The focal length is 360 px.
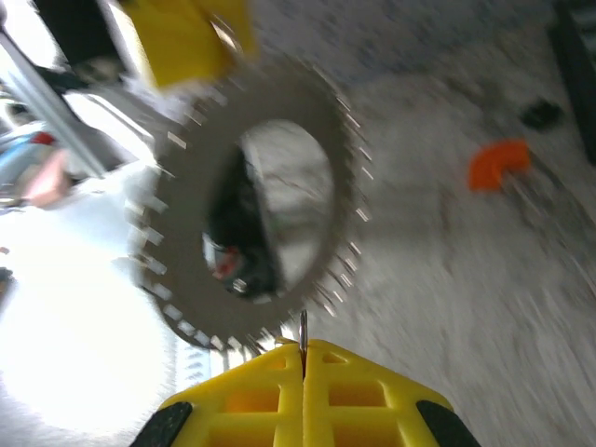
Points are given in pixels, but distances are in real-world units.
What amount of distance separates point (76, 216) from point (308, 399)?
0.692m

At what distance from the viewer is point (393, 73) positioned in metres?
0.656

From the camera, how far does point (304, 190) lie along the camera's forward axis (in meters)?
0.508

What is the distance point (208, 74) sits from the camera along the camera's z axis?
0.138 m

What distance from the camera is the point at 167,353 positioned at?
1.298ft

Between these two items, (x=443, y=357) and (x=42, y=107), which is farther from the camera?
(x=42, y=107)

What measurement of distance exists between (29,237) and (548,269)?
0.768 m

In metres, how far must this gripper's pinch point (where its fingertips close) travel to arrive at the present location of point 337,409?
0.031

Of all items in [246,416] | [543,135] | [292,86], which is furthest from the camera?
[543,135]

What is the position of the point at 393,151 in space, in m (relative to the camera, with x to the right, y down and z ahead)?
(0.132, -0.102, 0.509)

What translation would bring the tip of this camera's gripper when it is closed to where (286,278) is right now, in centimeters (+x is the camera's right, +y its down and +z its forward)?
(-1.6, 2.7, 32.3)

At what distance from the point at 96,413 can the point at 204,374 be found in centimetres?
12.0

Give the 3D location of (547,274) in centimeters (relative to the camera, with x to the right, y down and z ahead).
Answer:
(22.8, 4.6, 33.2)

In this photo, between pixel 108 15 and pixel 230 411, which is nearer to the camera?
pixel 230 411

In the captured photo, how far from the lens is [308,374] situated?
7.4cm

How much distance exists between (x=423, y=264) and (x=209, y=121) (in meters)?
0.304

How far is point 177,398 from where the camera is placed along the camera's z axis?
67mm

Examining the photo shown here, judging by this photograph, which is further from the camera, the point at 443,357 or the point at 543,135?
the point at 543,135

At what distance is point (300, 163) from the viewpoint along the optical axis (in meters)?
0.552

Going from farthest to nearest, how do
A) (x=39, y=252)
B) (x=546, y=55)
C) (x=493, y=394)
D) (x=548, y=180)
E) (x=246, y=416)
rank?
(x=39, y=252) → (x=546, y=55) → (x=548, y=180) → (x=493, y=394) → (x=246, y=416)

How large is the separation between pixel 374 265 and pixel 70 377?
367 mm

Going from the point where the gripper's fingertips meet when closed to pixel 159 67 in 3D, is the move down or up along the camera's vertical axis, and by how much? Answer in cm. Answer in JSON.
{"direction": "up", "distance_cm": 9.5}

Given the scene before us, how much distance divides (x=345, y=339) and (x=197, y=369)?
0.509 ft

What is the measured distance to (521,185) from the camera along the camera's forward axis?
0.407m

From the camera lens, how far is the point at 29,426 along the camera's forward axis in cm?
38.3

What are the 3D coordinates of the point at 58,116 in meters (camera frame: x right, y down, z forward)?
(-0.410, -0.182, 0.612)

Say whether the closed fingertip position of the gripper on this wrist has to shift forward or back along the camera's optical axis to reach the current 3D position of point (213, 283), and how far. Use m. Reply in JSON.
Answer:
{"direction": "forward", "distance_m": 0.056}
